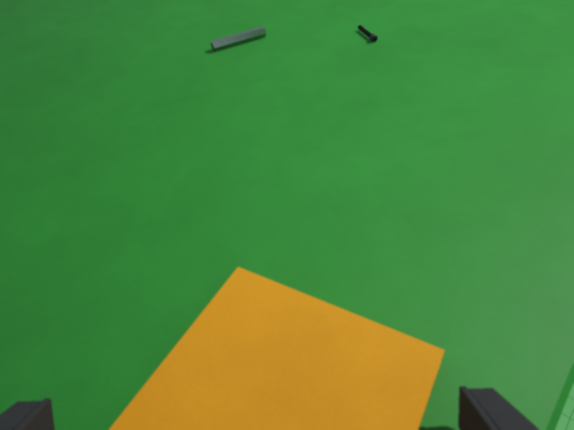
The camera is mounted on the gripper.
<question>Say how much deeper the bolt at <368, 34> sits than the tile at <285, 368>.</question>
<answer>~16.4 centimetres.</answer>
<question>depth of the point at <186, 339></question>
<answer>~13.0 centimetres.</answer>
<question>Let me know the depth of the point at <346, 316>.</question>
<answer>~13.0 centimetres.</answer>
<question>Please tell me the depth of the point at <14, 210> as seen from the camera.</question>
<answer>~19.2 centimetres.</answer>
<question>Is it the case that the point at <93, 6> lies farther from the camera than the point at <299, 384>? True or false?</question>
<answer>True.</answer>
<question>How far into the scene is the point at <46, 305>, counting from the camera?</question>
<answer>~15.1 centimetres.</answer>
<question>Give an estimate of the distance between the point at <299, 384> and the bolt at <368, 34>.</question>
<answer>~24.0 centimetres.</answer>
